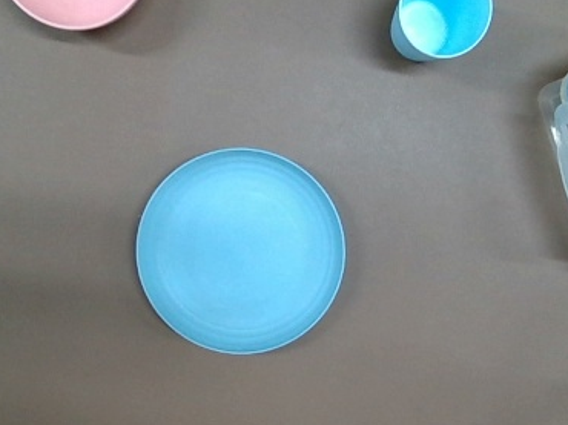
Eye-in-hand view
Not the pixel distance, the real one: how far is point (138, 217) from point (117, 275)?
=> 0.063 meters.
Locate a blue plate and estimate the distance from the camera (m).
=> (238, 249), 0.585 meters
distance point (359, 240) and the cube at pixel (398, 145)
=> No cube in view.
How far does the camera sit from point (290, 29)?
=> 0.578 meters.
